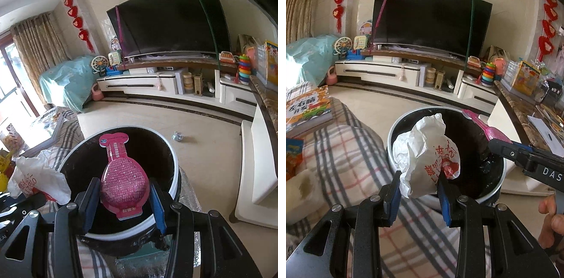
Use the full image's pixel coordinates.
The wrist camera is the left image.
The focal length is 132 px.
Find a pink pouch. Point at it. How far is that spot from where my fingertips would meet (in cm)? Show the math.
Where the fingertips would meet: at (123, 183), depth ≈ 12.9 cm
Pink pouch: at (123, 179), depth ≈ 11.1 cm
Forward = object depth - fingertip depth = 11.1 - 12.9 = -1.8 cm
Right of the fingertips ≈ 0.0 cm
Down from the fingertips ≈ -0.8 cm
Distance = √(forward² + right² + down²) = √((-1.8)² + 0.0² + (-0.8)²) = 2.0 cm
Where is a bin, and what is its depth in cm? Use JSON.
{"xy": [175, 171], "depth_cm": 14.9}
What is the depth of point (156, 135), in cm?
20.8
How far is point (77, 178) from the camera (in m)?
0.24
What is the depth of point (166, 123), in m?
1.03
